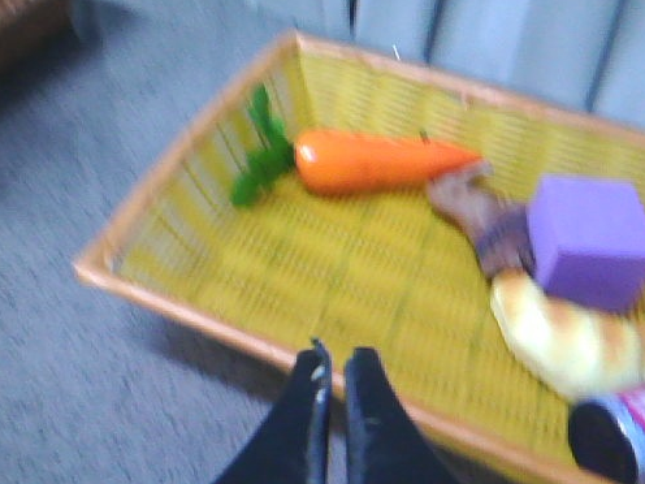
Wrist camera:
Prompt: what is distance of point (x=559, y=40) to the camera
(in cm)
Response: It's roughly 57.3 centimetres from the lens.

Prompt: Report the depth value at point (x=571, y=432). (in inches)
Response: I'd estimate 13.1 inches.

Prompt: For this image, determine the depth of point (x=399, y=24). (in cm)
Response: 62.2 centimetres from the camera.

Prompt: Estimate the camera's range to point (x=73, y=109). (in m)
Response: Point (x=73, y=109) sits about 0.521 metres away.

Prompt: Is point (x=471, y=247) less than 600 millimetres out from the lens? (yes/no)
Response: yes

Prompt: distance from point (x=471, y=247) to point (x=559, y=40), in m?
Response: ~0.252 metres

